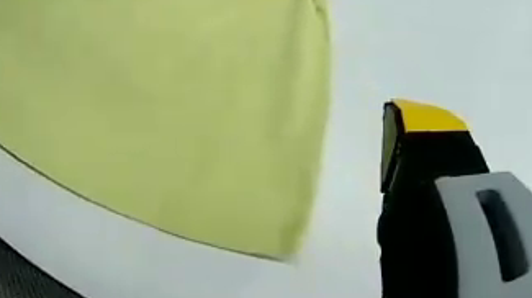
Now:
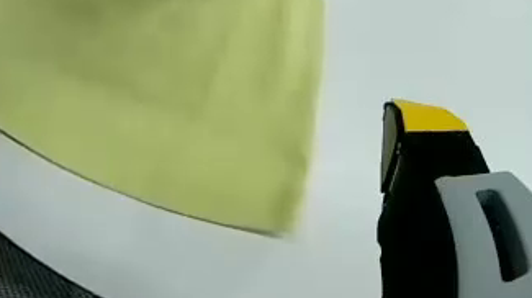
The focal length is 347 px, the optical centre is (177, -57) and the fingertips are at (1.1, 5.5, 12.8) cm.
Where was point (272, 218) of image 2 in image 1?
[279, 245]
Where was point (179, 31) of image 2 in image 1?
[191, 67]
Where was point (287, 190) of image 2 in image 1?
[294, 218]
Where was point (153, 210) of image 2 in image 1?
[164, 236]
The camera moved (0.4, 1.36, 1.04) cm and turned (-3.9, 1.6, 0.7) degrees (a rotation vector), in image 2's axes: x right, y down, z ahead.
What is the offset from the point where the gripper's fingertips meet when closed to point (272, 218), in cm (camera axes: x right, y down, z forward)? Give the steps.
In image 1: (279, 245)
Lens distortion: too large to triangulate
Estimated depth: about 13.4 cm
Right of the camera: about 5.0 cm
Down from the camera: about 14.4 cm
From the fingertips = (right, down, depth) - fingertips = (5.0, 14.4, 13.4) - (1.1, 5.5, 12.8) = (3.9, 8.9, 0.6) cm
Is that point where the fingertips would close? no
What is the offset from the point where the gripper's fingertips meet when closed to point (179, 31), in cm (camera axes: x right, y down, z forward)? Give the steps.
In image 1: (191, 67)
Lens distortion: too large to triangulate
Estimated depth: about 24.0 cm
Right of the camera = (x - centre x) * depth / focal length = (179 - 177) * 24.0 / 347 = 0.1 cm
Down from the camera = (y - centre y) * depth / focal length = (31 - (-57)) * 24.0 / 347 = 6.1 cm
From the fingertips = (right, down, depth) - fingertips = (0.1, 6.1, 24.0) - (1.1, 5.5, 12.8) = (-1.0, 0.6, 11.2) cm
Is that point where the fingertips would close? no
